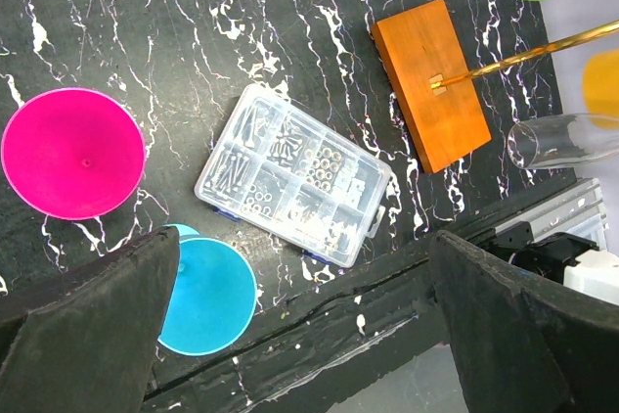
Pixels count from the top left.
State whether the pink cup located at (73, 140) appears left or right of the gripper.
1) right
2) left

2

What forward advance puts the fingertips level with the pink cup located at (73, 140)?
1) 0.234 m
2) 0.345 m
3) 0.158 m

3

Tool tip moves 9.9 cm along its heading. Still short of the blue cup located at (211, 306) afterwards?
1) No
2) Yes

1

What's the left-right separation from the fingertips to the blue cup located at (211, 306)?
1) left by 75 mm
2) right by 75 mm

1

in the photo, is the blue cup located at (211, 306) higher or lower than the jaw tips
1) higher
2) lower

2

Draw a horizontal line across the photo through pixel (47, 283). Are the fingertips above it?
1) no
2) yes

2

